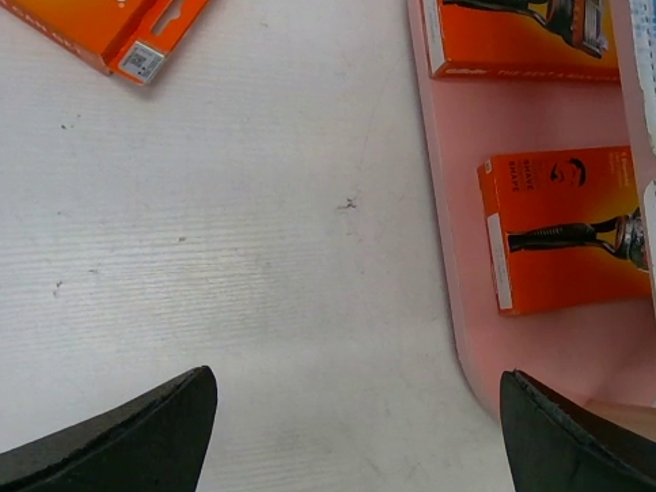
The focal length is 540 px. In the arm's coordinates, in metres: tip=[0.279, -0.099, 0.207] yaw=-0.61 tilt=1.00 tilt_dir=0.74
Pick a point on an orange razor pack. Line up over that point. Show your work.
Orange razor pack: at (122, 29)
Where the gripper would land: (272, 367)
Gap right in the image ≈ -0.090 m
Gap up in the image ≈ 0.186 m
Image right, in the arm's axes = (cos(yaw), sin(yaw)) = (cos(-0.61), sin(-0.61)) = (0.820, -0.573)
Image up, in the arm's axes = (-sin(yaw), cos(yaw)) = (0.573, 0.820)
Move = gap right · image right + gap up · image up = -0.090 · (0.820, -0.573) + 0.186 · (0.573, 0.820) = (0.033, 0.204) m
Target = tip + move = (0.279, -0.099) + (0.033, 0.204) = (0.312, 0.105) m
Length of the move = √(0.033² + 0.204²) = 0.207 m
Lined up before moving (within 0.02 m)? 0.207 ≥ 0.02, so no
